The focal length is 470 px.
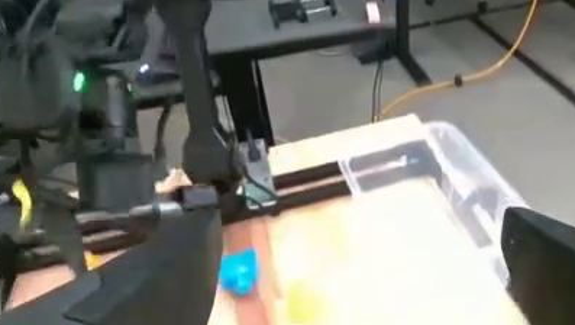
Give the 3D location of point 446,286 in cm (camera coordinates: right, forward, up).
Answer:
(22.8, 66.3, -17.7)

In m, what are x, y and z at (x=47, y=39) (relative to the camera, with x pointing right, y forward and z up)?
(-0.196, 0.395, 0.100)

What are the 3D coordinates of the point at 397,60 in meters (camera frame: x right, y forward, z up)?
(0.687, 2.870, 0.635)

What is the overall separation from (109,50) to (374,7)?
77.8 centimetres

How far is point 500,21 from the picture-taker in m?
3.114

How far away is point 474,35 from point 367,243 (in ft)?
8.817

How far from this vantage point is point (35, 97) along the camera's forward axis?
1.254 ft

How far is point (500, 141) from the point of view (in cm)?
216.8

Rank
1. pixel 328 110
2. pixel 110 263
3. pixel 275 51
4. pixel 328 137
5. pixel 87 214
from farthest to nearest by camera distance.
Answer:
pixel 328 110 → pixel 275 51 → pixel 328 137 → pixel 87 214 → pixel 110 263

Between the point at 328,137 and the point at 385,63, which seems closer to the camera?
the point at 328,137

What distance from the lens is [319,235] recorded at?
0.777 m

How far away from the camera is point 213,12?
3.933 ft

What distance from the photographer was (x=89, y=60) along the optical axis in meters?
0.430

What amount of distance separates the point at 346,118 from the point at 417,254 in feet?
5.834

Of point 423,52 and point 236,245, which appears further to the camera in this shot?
point 423,52

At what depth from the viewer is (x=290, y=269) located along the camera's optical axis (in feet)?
2.410

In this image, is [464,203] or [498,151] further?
[498,151]

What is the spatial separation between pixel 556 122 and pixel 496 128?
300 mm

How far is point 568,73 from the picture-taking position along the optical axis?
2.531m

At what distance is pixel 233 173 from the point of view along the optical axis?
0.773m

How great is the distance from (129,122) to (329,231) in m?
0.414

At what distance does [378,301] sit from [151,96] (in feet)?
2.339

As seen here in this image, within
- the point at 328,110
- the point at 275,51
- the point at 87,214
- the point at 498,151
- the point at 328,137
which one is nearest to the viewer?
the point at 87,214
